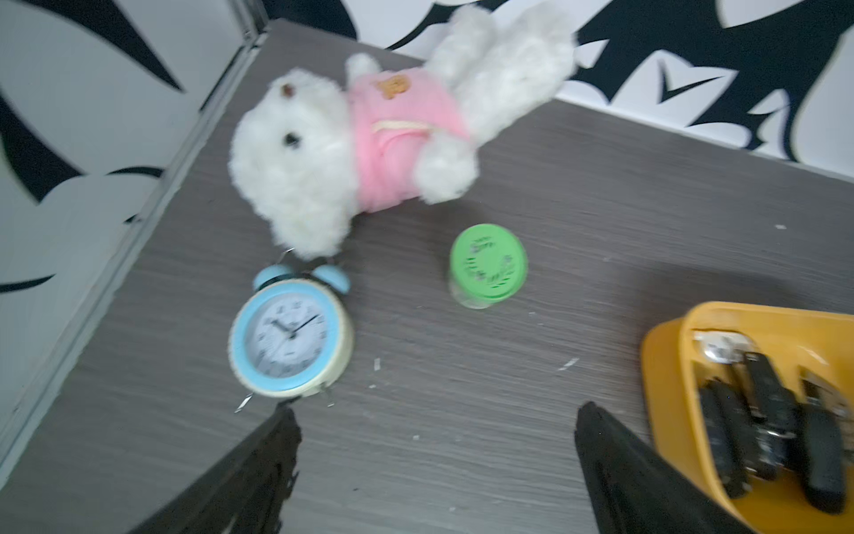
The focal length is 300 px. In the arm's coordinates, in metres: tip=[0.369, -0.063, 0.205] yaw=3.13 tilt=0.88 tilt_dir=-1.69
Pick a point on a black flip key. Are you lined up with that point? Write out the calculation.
Black flip key: at (731, 471)
Spot straight below the gripper: (406, 406)
Gap right in the picture: about 0.278 m
Gap up in the picture: about -0.051 m
Picture right, in the arm's axes = (cos(yaw), sin(yaw)) = (cos(3.13), sin(3.13)) = (-1.000, 0.012)
Picture up, in the arm's axes = (-sin(yaw), cos(yaw)) = (-0.012, -1.000)
Move = gap right * picture right + gap up * picture up = 0.278 * (-1.000, 0.012) + (-0.051) * (-0.012, -1.000) = (-0.277, 0.054) m
Goal = tip + move = (0.369, -0.063) + (-0.277, 0.054) = (0.092, -0.009) m
Distance to move = sqrt((-0.277)^2 + 0.054^2) = 0.282 m
Lined up (within 0.02 m)? 0.282 >= 0.02, so no
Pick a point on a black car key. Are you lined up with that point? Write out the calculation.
Black car key: at (734, 408)
Spot straight below the gripper: (406, 406)
Gap right in the picture: about 0.301 m
Gap up in the picture: about -0.005 m
Picture right, in the arm's axes = (cos(yaw), sin(yaw)) = (cos(3.13), sin(3.13)) = (-1.000, 0.012)
Picture up, in the arm's axes = (-sin(yaw), cos(yaw)) = (-0.012, -1.000)
Move = gap right * picture right + gap up * picture up = 0.301 * (-1.000, 0.012) + (-0.005) * (-0.012, -1.000) = (-0.301, 0.009) m
Goal = tip + move = (0.369, -0.063) + (-0.301, 0.009) = (0.068, -0.054) m
Distance to move = sqrt((-0.301)^2 + 0.009^2) = 0.301 m
Lined up (within 0.02 m)? 0.301 >= 0.02, so no
